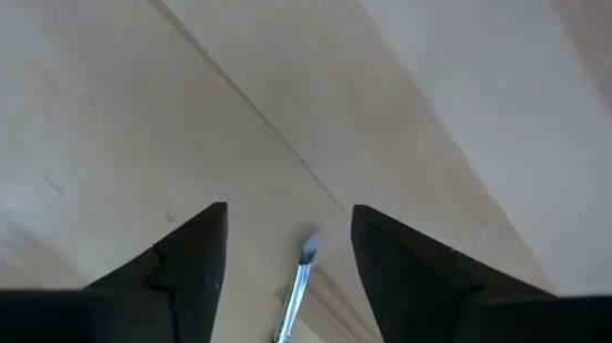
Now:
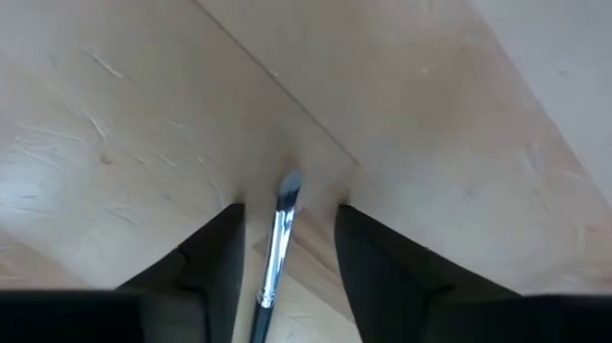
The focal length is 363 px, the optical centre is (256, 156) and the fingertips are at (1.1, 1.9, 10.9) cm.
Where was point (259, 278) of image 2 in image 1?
[277, 322]
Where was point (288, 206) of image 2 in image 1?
[308, 261]
